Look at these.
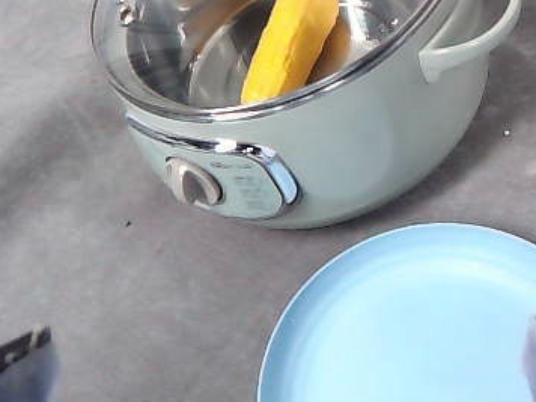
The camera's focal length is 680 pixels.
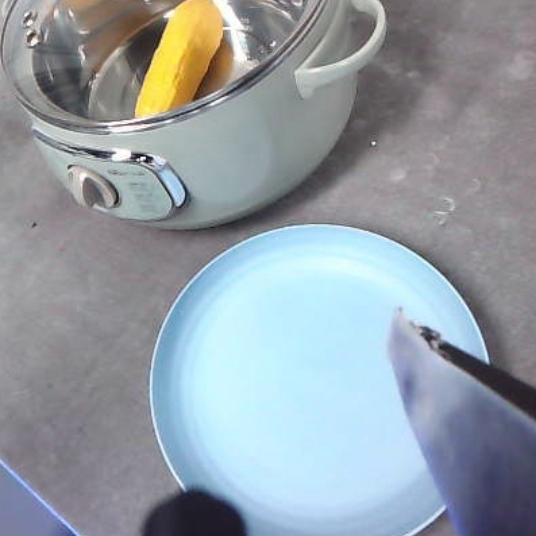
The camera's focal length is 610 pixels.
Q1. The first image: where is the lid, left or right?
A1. left

